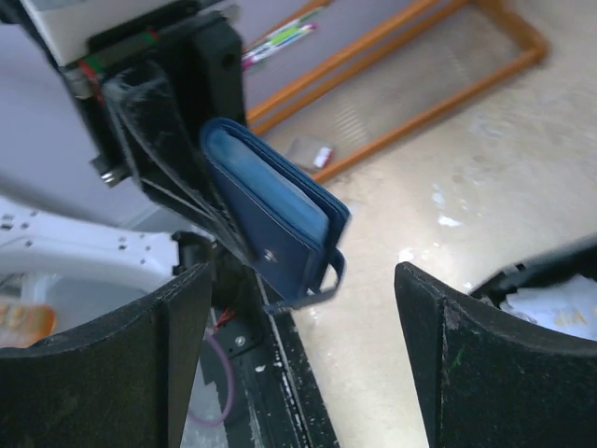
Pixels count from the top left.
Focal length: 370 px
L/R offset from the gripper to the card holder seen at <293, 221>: Left: 0.3 centimetres
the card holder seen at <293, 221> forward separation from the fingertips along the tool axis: 1.4 centimetres
